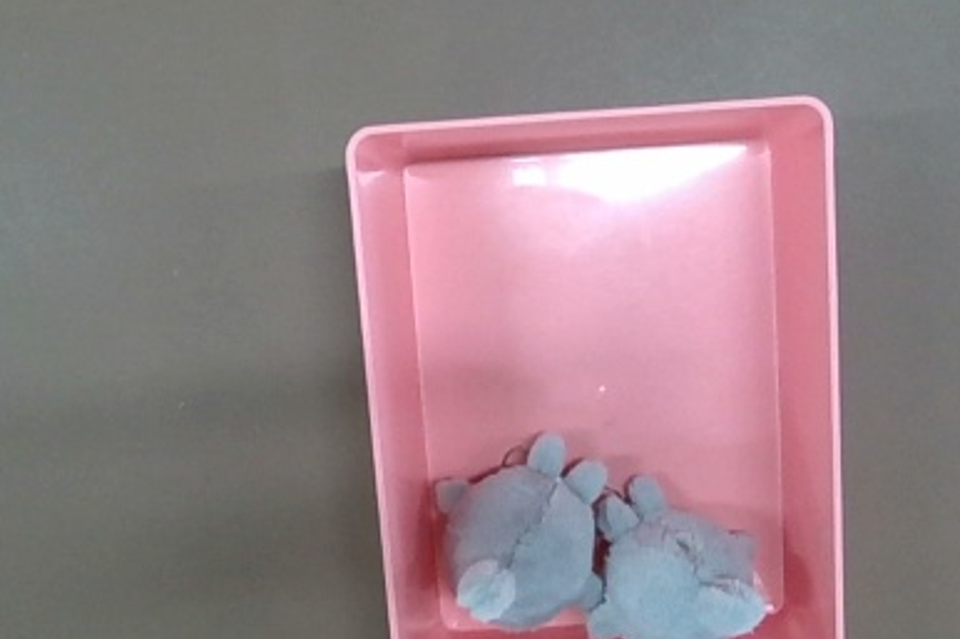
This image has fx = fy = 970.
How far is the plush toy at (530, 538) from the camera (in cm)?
54.6
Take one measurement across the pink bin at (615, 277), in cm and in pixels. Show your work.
True span ≈ 24.4 cm
Edges: (374, 431), (835, 399)
Span in pixels = √((835 − 374)² + (431 − 399)²) = 462 px
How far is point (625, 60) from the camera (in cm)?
56.3
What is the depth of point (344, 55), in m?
0.568
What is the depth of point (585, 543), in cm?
55.5
